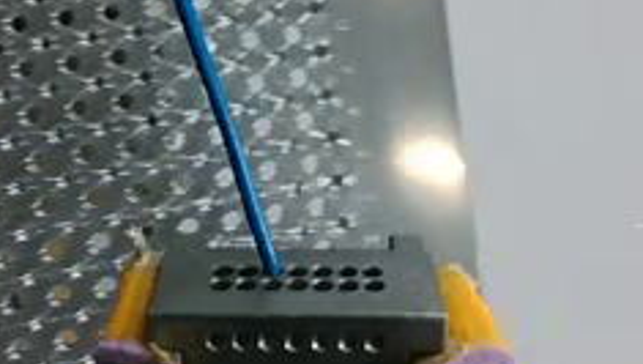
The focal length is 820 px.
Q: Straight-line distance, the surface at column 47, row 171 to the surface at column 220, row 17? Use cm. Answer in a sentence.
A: Between the surface at column 47, row 171 and the surface at column 220, row 17, the distance is 10 cm.
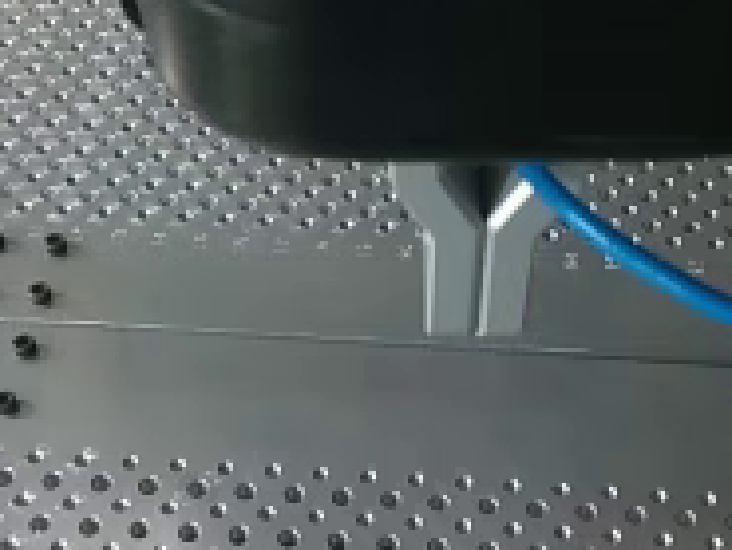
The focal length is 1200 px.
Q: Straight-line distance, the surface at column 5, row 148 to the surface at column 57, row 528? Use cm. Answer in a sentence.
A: Between the surface at column 5, row 148 and the surface at column 57, row 528, the distance is 22 cm.
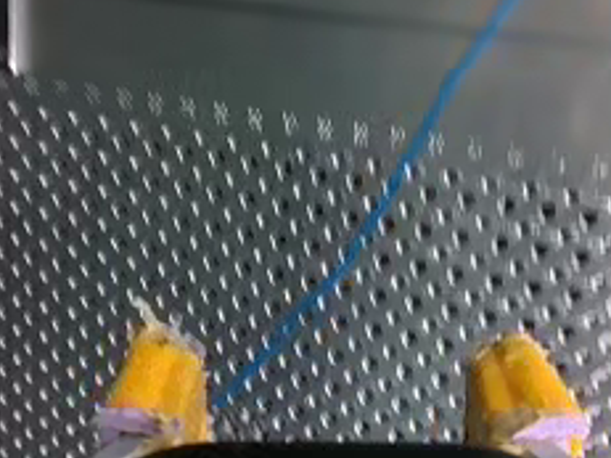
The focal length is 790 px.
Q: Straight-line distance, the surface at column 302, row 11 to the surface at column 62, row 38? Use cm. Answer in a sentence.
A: Between the surface at column 302, row 11 and the surface at column 62, row 38, the distance is 14 cm.
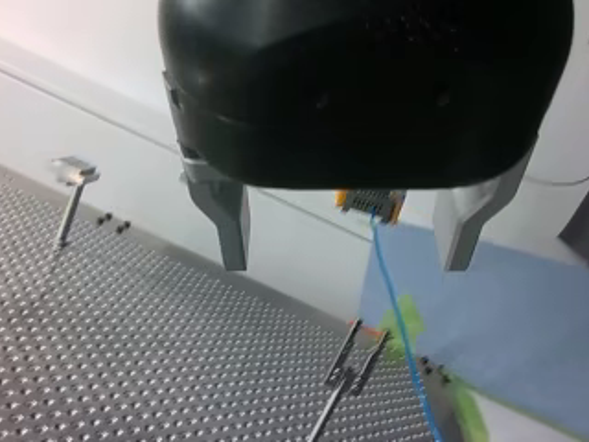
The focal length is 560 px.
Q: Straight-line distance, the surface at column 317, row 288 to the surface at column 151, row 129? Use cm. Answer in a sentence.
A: Between the surface at column 317, row 288 and the surface at column 151, row 129, the distance is 54 cm.
